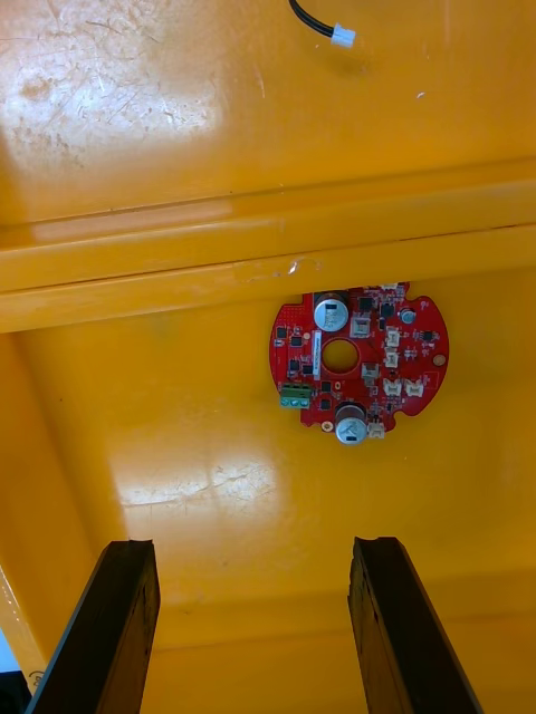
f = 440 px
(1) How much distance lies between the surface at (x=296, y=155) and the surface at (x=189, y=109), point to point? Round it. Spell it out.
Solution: Five centimetres.
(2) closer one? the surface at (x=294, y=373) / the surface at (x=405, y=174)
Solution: The surface at (x=405, y=174).
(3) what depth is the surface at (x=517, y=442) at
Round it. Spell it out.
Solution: Twenty-six centimetres.
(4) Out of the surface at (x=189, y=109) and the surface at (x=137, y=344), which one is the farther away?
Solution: The surface at (x=137, y=344).
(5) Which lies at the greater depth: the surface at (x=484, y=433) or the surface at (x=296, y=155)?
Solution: The surface at (x=484, y=433).
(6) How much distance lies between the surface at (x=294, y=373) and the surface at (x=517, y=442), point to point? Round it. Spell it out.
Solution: Fourteen centimetres.
